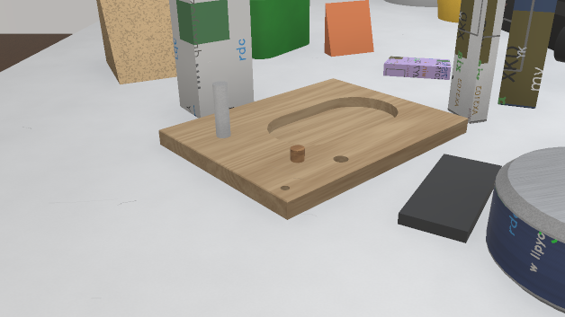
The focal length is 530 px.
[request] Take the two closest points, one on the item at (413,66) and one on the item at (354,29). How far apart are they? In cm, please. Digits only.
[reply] 2.2
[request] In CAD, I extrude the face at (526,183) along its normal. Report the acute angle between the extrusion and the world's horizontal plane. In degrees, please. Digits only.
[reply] 90
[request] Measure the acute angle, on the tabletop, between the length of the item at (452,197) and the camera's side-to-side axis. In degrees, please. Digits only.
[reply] 59
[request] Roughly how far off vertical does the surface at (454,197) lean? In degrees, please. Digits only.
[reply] 90
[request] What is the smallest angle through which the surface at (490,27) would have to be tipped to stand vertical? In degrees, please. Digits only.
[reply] 0
